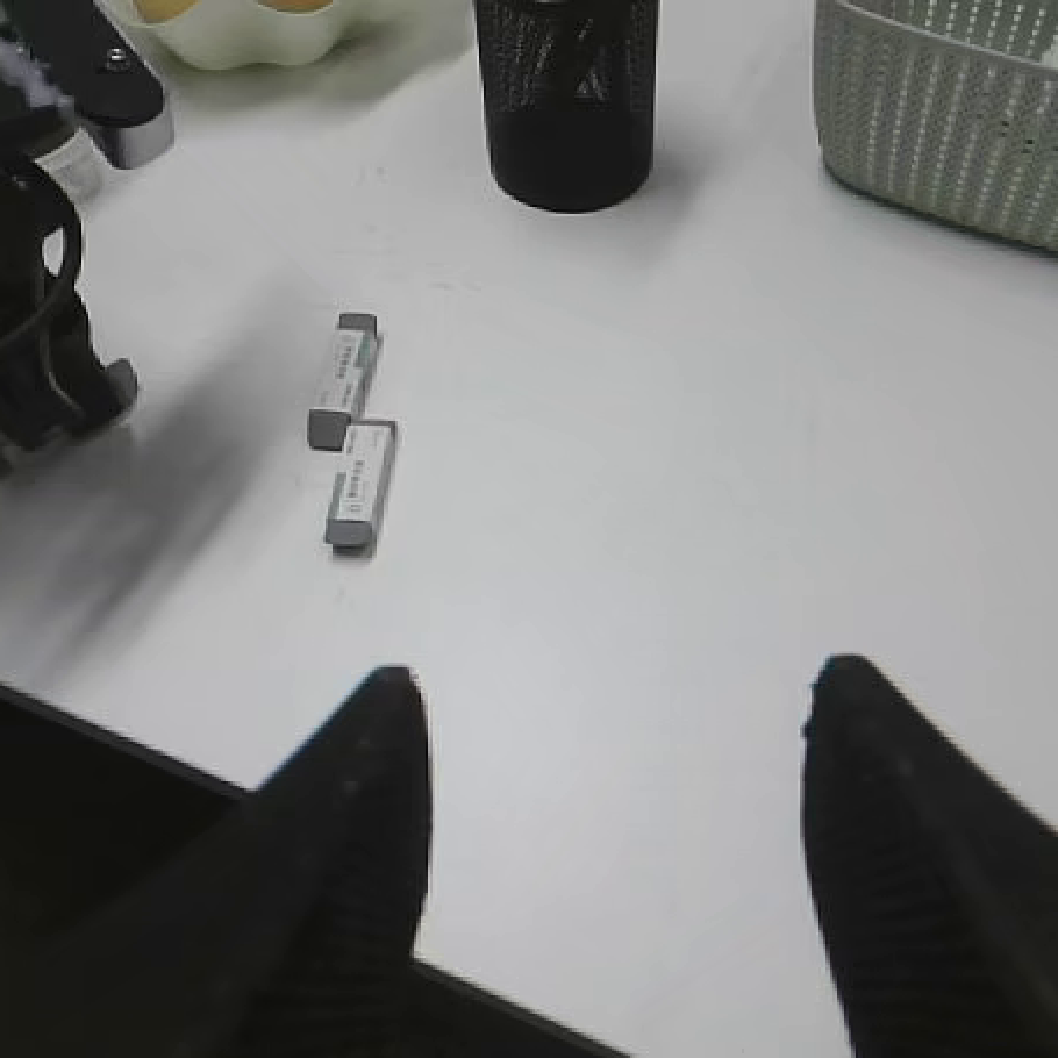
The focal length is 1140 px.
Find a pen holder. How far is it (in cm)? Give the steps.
Pixel: (566, 63)
Endpoints: (484, 105), (652, 105)
Apparent span = 652 - 484 = 168 px
Real span ≈ 7.1 cm
Depth = focal length * real span / apparent span = 1140 * 7.1 / 168 = 48.2 cm
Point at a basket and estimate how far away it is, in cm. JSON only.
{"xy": [942, 122], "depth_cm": 46.2}
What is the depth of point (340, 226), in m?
0.50
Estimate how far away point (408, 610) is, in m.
0.38
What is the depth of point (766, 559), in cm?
39.5
